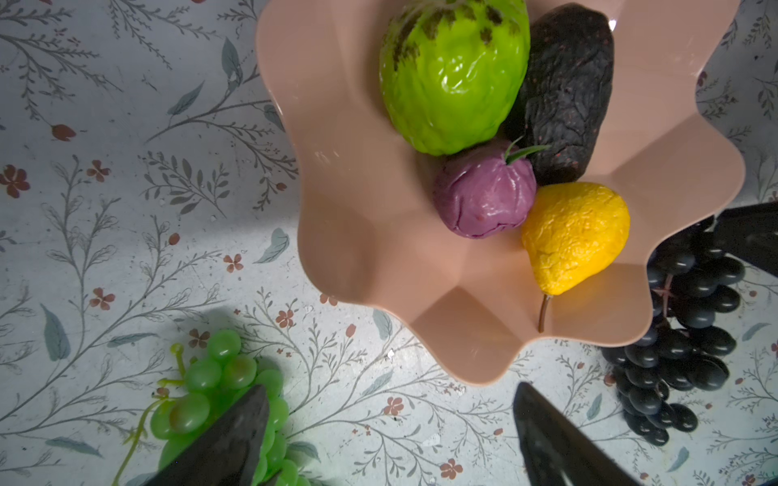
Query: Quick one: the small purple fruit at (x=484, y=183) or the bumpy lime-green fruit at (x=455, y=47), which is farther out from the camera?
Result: The small purple fruit
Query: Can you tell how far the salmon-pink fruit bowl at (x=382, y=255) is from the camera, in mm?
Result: 160 mm
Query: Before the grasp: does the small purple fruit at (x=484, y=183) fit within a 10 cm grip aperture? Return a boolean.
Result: True
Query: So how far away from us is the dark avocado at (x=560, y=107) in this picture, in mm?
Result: 144 mm
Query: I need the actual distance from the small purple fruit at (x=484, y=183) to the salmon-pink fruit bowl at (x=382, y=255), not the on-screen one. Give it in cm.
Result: 6.7 cm
